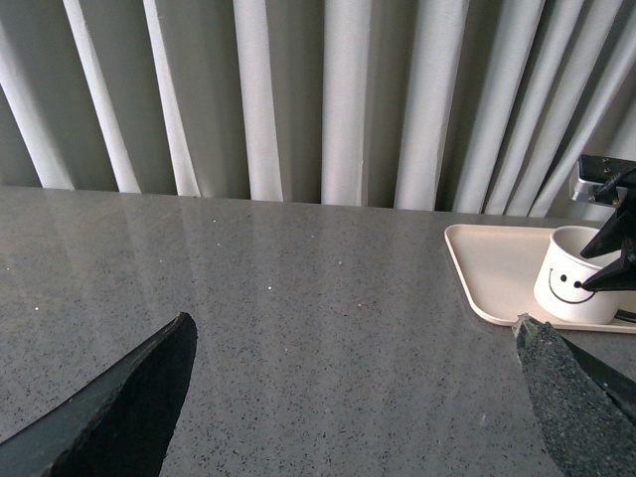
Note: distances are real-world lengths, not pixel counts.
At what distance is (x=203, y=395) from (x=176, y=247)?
275mm

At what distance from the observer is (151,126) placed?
68.3 cm

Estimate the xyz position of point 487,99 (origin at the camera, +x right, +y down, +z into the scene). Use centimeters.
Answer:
(25.5, -21.6, 59.0)

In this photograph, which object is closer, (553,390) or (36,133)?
(553,390)

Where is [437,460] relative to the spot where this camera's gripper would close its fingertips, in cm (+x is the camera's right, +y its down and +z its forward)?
(8.6, 14.9, 20.8)

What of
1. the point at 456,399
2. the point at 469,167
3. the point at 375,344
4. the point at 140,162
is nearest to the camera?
the point at 456,399

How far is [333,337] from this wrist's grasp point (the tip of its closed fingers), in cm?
33.2

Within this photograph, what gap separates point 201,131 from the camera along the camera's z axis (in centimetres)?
65.5

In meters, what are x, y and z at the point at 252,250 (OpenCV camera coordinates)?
(-0.093, 0.010, 0.574)

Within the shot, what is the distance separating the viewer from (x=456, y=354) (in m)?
0.41

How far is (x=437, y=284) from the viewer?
20.00 inches

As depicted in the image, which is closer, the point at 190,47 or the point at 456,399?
the point at 456,399

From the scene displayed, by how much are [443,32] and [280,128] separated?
10.62 inches

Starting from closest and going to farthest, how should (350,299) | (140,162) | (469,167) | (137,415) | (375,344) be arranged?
(137,415) → (375,344) → (350,299) → (469,167) → (140,162)

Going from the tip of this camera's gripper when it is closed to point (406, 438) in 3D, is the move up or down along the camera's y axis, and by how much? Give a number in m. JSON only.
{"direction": "down", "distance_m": 0.139}

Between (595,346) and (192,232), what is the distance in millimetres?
547

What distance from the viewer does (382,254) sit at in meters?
0.57

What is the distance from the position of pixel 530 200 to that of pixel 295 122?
0.41 m

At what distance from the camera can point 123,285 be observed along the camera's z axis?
0.50 meters

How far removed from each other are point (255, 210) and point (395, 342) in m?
0.37

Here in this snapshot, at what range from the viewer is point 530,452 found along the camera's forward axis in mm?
316

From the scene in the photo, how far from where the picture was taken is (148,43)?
59.9cm

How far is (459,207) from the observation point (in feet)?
2.30

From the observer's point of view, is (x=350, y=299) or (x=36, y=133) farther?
(x=36, y=133)

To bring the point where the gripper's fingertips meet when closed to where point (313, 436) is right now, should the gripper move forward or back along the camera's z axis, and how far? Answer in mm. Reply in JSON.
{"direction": "forward", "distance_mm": 225}

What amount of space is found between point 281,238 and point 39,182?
1.729 ft

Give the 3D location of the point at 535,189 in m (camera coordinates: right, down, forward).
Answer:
(0.361, -0.091, 0.652)
